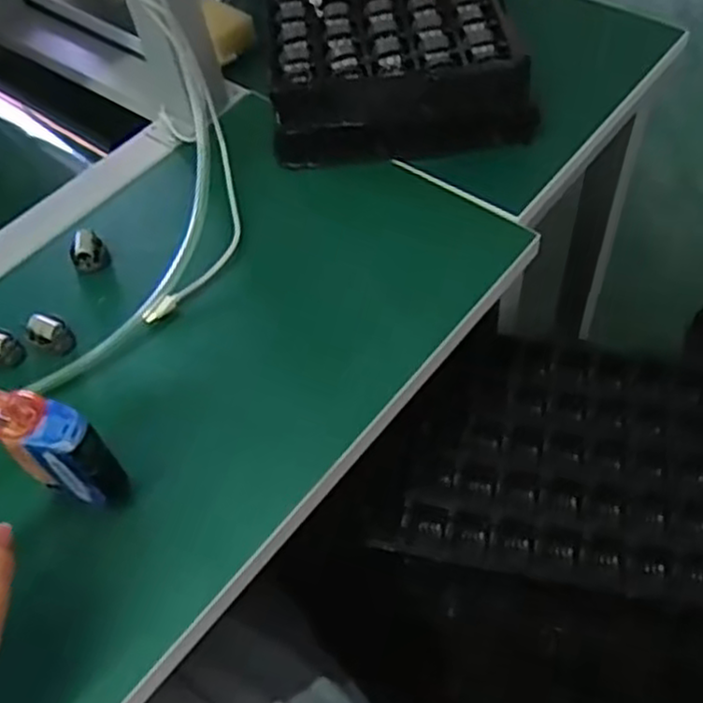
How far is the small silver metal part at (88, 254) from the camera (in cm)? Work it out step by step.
Endpoints: (86, 228), (86, 274)
Actual size ~ 3.3 cm
Size in pixels = 274 - 228 = 46 px
Focal length ~ 750 px
Depth = focal length * actual size / size in pixels = 750 * 3.3 / 46 = 53.8 cm
